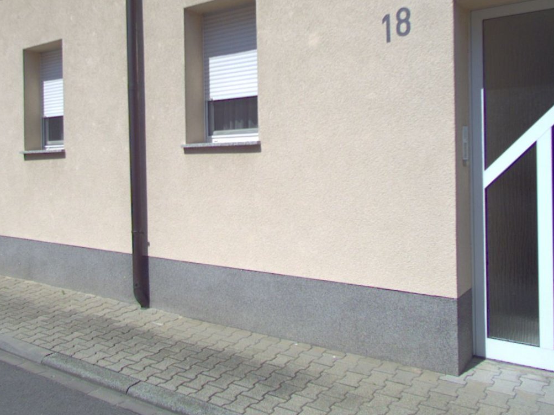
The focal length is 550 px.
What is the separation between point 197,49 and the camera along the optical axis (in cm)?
520

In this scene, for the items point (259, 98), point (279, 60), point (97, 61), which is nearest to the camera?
point (279, 60)

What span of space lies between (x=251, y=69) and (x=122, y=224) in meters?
2.07

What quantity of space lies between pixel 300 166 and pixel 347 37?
3.34 ft

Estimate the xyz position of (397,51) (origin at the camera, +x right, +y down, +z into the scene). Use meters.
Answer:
(0.84, -1.06, 3.94)

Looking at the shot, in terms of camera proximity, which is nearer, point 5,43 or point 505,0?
point 505,0

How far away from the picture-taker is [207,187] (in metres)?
4.94

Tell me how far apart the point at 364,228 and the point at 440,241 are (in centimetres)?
54

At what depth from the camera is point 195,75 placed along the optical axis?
515 cm

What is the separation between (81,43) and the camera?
5779 mm

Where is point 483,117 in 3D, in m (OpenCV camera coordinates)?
(1.44, -0.63, 4.09)

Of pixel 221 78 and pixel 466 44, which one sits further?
pixel 221 78

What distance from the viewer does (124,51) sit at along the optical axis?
5.44m

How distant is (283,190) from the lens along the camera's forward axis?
4.54 m

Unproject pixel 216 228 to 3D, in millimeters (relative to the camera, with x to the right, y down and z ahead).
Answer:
(-553, 186, 4942)

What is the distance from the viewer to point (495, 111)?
13.3 ft

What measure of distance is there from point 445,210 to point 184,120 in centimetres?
244

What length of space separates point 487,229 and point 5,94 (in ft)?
19.0

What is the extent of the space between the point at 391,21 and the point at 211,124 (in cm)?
203

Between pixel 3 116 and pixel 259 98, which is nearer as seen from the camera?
pixel 259 98

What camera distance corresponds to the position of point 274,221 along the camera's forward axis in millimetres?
4602

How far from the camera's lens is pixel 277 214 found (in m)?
4.58

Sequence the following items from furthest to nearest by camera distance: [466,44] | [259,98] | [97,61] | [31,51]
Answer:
[31,51], [97,61], [259,98], [466,44]
